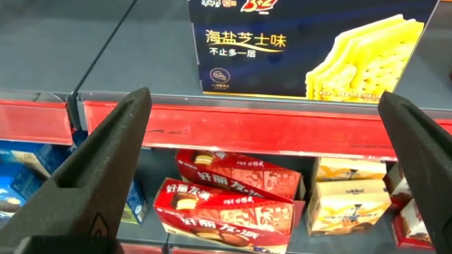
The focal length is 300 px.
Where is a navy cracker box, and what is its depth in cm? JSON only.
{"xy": [309, 24], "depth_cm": 19.6}
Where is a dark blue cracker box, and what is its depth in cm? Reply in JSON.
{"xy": [0, 184], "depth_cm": 49.4}
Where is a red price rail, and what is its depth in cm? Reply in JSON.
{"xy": [198, 121], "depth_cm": 24.9}
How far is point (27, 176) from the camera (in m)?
0.53
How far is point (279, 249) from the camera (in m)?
0.50
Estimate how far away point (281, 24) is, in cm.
19.7
